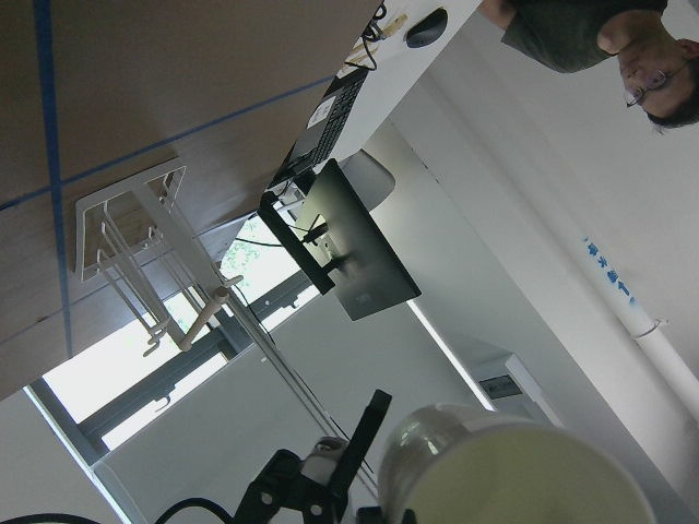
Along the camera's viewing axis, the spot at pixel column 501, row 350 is 2.63 m out.
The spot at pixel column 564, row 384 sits 2.45 m from the camera.
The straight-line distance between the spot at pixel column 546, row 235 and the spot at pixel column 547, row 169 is 0.38 m.
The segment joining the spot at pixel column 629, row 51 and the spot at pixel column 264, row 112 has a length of 1.14 m.
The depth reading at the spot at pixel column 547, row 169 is 2.62 m.
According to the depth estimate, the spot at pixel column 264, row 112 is 0.67 m from the camera.
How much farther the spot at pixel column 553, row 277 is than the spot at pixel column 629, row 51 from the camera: 1.07 m.
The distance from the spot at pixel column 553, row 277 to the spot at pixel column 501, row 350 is 0.48 m.
